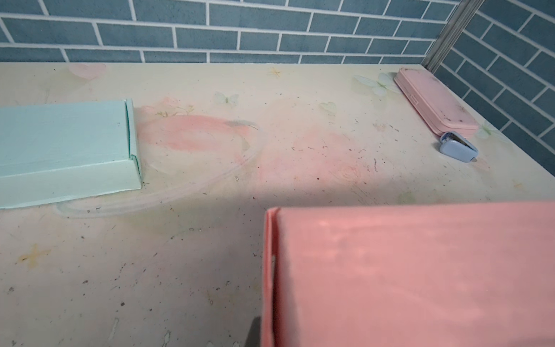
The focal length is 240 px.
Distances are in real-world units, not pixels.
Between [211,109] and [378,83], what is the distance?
0.40 meters

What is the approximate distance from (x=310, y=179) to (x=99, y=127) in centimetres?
27.2

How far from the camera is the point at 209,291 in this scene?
0.752 feet

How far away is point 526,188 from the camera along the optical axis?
0.45 m

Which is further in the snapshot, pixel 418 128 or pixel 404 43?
pixel 404 43

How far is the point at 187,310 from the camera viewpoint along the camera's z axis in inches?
8.50

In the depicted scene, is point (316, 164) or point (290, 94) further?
point (290, 94)

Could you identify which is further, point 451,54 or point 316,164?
point 451,54

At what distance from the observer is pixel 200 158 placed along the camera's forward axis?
333 mm

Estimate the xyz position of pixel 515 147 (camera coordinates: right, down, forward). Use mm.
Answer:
(505, -50, 534)

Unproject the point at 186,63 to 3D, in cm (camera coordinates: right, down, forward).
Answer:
(-17.8, -19.8, 47.3)

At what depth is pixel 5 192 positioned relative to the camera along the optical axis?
0.22 m

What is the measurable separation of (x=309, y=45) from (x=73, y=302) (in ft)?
1.97

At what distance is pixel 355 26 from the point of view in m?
0.59

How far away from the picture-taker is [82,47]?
428 mm

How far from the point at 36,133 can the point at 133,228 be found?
0.14m

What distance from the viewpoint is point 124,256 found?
0.765ft
